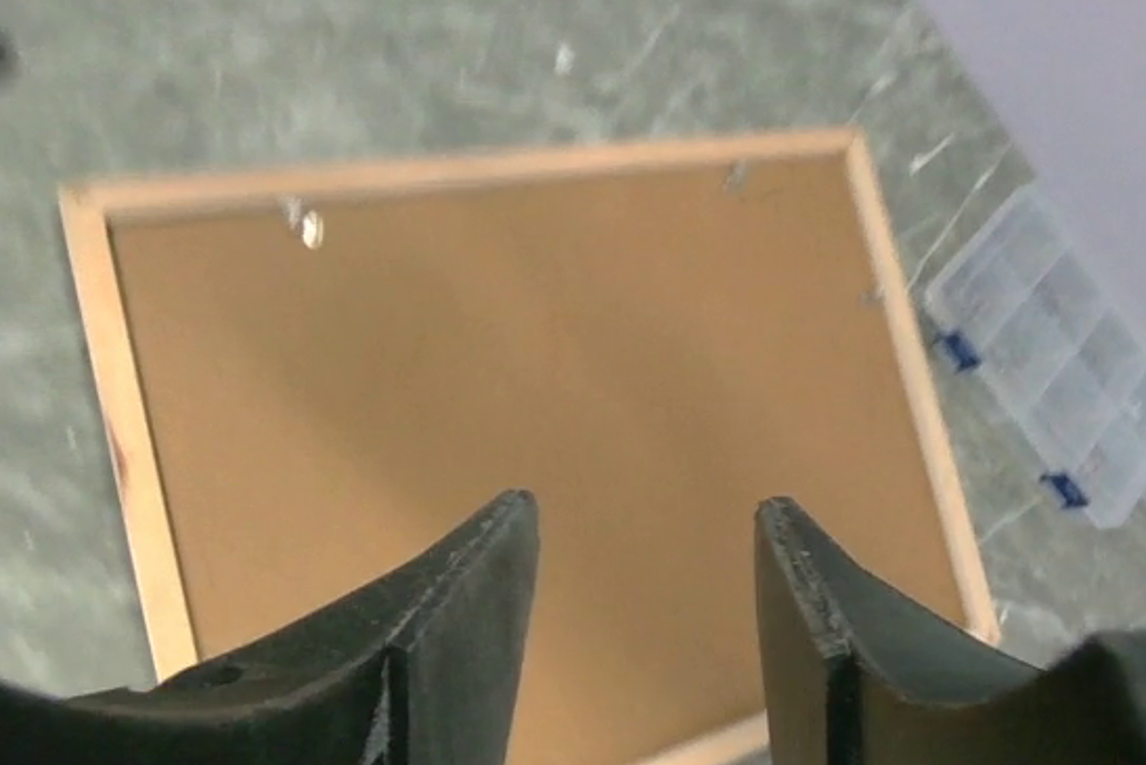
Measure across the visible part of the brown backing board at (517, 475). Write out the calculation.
Real span ≈ 44.3 cm
Endpoints: (132, 554), (930, 391)
Span in pixels = sqrt((930 - 132)^2 + (554 - 391)^2) = 814 px
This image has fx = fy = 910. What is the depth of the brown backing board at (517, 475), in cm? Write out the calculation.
Depth = focal length * real span / span in pixels = 910 * 44.3 / 814 = 49.5 cm
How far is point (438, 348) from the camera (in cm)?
44.9
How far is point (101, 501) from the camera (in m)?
0.39
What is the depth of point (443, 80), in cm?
48.6
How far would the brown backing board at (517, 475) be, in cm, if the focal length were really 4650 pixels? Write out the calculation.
Depth = focal length * real span / span in pixels = 4650 * 44.3 / 814 = 253.1 cm
